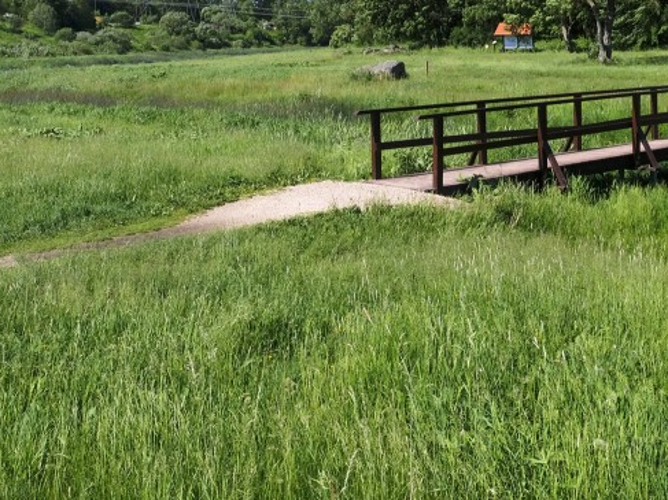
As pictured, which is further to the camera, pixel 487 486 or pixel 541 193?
pixel 541 193

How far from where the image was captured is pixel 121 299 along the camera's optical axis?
804cm

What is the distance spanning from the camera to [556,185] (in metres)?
16.3

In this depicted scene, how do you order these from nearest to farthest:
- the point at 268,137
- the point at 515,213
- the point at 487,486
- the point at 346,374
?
1. the point at 487,486
2. the point at 346,374
3. the point at 515,213
4. the point at 268,137

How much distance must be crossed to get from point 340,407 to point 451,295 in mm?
2759

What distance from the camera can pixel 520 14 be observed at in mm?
64906

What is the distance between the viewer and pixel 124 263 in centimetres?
1032

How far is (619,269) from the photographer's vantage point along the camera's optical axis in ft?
28.6

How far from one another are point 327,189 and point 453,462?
1193 cm

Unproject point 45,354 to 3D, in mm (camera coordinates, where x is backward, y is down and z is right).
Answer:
(-6483, 705, -1959)

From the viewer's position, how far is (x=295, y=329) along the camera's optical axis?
6.95 meters

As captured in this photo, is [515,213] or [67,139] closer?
[515,213]

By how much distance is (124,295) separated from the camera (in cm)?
821

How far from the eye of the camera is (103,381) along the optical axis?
5.75 meters

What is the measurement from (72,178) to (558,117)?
14.2m

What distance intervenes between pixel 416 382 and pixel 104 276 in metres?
4.96

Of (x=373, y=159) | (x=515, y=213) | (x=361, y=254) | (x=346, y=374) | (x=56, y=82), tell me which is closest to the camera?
(x=346, y=374)

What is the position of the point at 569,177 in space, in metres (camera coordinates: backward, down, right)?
(-16.90, -1.40, 4.55)

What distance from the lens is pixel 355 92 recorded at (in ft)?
119

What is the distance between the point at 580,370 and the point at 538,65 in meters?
46.7

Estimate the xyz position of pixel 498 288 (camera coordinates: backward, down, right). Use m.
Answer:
(-7.44, 0.32, 1.38)

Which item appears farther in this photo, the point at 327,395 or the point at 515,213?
the point at 515,213

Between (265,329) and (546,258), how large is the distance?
163 inches
